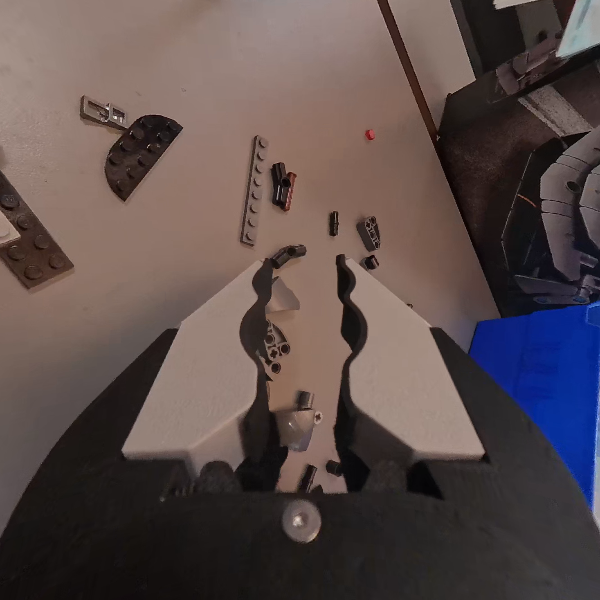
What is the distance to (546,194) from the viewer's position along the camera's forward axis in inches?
11.64

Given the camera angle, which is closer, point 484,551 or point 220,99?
point 484,551

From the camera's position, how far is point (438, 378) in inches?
3.08

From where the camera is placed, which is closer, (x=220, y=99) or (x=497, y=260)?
(x=220, y=99)

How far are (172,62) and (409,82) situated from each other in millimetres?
238

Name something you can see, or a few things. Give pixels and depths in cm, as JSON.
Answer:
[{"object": "blue bin", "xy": [541, 380], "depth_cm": 25.7}]

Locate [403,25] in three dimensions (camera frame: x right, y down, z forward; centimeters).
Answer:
(9.8, -26.2, 30.7)

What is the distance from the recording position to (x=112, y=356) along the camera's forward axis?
135mm

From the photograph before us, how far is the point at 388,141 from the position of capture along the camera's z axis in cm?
27.5

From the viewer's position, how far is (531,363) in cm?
27.3

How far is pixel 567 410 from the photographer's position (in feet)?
0.75

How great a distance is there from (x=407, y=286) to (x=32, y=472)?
0.819 feet

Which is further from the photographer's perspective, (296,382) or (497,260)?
(497,260)

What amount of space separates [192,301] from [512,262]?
0.34m

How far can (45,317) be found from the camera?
0.402ft

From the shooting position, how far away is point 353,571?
0.04 m

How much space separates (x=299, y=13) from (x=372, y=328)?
9.44 inches

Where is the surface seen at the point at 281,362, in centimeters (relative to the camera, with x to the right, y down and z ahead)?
(-1.1, 3.5, 18.6)
